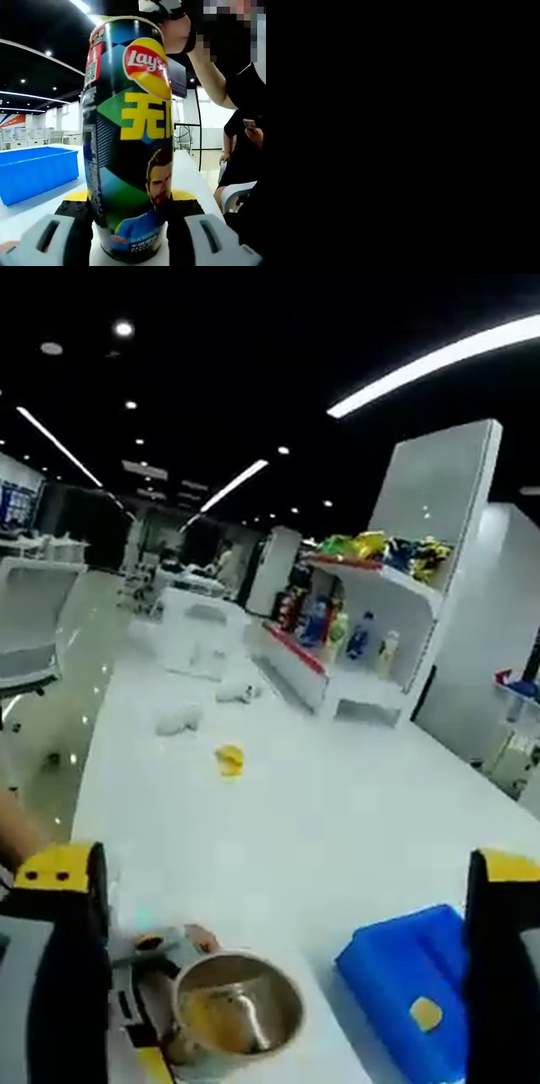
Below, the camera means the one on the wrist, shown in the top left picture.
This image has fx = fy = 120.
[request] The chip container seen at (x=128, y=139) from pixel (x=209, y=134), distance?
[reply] Best guess: 5.01m.
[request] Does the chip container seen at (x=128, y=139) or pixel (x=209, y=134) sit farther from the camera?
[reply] Probably pixel (x=209, y=134).
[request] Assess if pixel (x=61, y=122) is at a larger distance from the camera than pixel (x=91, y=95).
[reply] Yes.
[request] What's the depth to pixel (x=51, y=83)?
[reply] 3.40m, roughly.
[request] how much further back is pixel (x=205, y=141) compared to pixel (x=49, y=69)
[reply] Approximately 1.47m.
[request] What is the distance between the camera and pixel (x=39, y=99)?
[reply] Depth: 4.33m.
